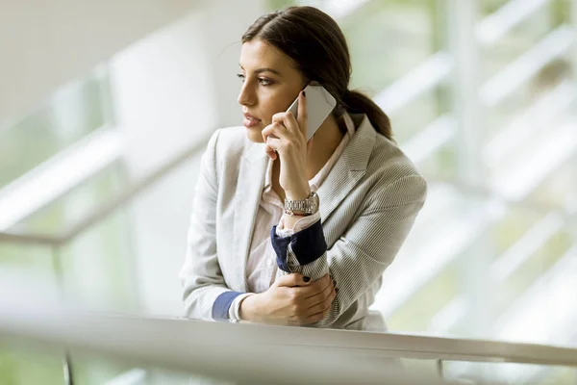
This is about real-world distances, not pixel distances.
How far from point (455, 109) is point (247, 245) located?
8706 mm

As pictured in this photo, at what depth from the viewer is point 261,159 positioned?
3.84 metres

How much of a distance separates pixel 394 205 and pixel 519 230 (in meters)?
9.61

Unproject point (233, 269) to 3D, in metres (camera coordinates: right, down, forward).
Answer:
(-0.14, 0.19, 3.82)

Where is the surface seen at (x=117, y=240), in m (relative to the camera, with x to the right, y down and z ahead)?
(-0.81, 0.23, 7.27)

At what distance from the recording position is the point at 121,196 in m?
7.14

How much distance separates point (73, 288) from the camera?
22.0 ft

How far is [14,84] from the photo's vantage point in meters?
5.48

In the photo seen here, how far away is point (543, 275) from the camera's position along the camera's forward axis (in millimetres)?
13602

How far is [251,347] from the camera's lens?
3.70ft

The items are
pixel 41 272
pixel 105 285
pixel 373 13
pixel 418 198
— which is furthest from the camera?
pixel 373 13

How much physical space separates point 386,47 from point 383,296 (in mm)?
1797

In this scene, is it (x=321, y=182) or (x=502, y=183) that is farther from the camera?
(x=502, y=183)

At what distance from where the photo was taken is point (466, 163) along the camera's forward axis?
12.4 m

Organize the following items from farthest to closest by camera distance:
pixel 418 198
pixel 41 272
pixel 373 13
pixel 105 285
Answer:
pixel 373 13, pixel 105 285, pixel 41 272, pixel 418 198

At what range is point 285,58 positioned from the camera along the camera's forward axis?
3.60m

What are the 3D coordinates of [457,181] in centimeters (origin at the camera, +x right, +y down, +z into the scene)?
(110, -7, 1001)

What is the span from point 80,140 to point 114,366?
616 centimetres

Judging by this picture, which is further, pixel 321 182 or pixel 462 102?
pixel 462 102

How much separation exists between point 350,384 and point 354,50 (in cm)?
942

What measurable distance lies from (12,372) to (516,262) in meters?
10.3

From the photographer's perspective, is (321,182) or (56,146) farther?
(56,146)

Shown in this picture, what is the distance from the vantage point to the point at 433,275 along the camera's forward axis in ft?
38.8
